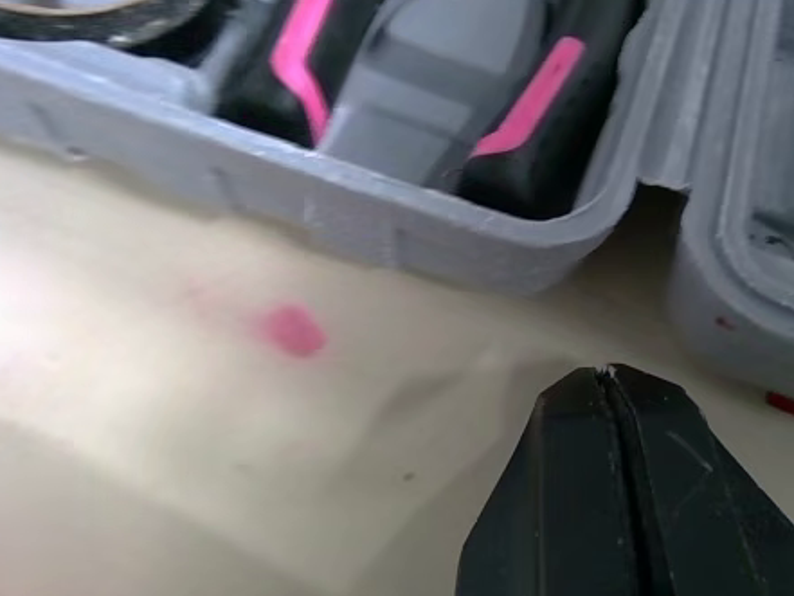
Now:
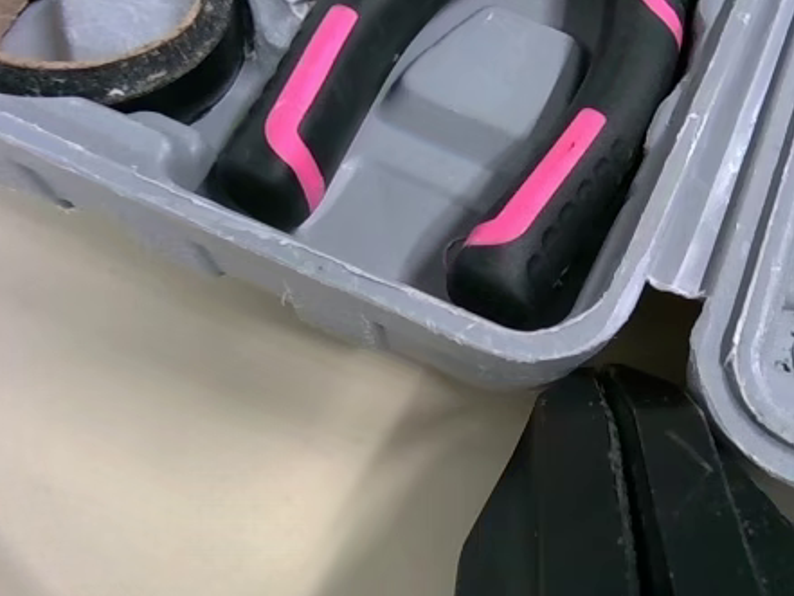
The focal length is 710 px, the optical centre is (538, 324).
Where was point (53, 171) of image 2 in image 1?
moved
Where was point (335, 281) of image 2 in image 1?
moved
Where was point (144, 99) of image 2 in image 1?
moved
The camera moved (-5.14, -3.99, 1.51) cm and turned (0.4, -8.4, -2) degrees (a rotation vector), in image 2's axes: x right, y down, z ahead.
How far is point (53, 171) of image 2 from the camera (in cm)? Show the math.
Match in image 1: it moved, so can't triangulate
Depth by eye: about 8.3 cm
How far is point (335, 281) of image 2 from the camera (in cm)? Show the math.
Match in image 1: it moved, so can't triangulate
Depth by eye: about 7.4 cm
